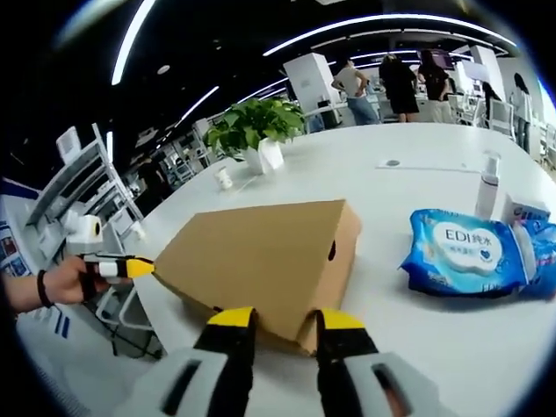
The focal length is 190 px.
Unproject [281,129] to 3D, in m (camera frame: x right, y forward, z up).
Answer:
(0.011, 0.626, 0.286)

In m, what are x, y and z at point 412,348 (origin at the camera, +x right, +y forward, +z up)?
(0.129, 0.102, -0.132)

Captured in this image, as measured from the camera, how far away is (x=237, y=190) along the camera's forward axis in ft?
2.245

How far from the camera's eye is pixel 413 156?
40.7 cm

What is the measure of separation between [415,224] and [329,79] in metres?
6.010

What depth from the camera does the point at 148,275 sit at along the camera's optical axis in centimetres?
42.9

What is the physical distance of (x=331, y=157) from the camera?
1.960 feet

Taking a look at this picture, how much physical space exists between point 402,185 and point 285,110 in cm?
47.5

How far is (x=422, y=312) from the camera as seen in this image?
0.128m

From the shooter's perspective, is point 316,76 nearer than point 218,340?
No

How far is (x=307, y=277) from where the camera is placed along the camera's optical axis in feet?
0.390

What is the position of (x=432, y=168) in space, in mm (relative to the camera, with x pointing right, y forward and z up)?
(374, 329, 109)

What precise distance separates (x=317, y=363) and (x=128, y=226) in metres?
2.300

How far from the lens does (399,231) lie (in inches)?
9.26

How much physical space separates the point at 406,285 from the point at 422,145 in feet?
1.724

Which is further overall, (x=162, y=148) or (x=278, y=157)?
(x=162, y=148)

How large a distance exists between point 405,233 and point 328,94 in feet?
18.242

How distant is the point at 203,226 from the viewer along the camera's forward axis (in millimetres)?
266

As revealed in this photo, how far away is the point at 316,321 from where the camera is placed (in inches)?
3.81

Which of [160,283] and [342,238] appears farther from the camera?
[160,283]

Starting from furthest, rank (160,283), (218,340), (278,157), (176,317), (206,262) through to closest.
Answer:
(278,157)
(160,283)
(176,317)
(206,262)
(218,340)

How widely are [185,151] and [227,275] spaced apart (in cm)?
660.1

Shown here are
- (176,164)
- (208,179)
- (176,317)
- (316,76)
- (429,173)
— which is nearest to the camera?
(176,317)
